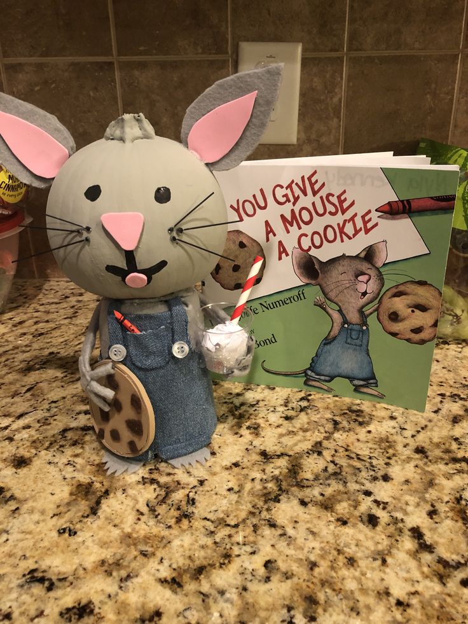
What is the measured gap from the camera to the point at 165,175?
0.47 meters

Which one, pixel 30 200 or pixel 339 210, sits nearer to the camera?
pixel 339 210

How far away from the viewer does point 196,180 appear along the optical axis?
1.59 ft

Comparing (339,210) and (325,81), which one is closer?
(339,210)

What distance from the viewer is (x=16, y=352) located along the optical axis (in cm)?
81

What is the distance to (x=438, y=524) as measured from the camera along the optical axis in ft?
1.59

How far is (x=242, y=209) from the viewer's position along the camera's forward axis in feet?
2.09

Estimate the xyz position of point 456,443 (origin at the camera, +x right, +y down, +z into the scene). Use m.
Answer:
(0.27, 0.16, 0.59)

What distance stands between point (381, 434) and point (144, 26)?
0.74 metres

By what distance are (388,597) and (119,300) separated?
380 mm

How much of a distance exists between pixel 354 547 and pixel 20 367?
1.81ft

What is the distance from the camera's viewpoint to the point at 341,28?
0.81m

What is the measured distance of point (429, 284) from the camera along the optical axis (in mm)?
600

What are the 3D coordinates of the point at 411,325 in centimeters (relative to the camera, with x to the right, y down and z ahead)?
(22, 2, 62)

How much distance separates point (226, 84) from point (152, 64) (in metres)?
0.43

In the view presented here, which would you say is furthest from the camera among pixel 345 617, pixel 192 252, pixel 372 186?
pixel 372 186

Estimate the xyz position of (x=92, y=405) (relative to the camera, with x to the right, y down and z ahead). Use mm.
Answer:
(-165, 109, 577)

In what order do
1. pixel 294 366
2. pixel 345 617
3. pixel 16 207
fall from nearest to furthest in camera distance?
pixel 345 617
pixel 294 366
pixel 16 207

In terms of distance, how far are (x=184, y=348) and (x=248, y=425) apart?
0.51ft

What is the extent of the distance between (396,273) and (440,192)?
0.35ft

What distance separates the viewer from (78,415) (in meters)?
0.66

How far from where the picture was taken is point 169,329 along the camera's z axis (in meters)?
0.54

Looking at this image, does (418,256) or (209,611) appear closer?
(209,611)
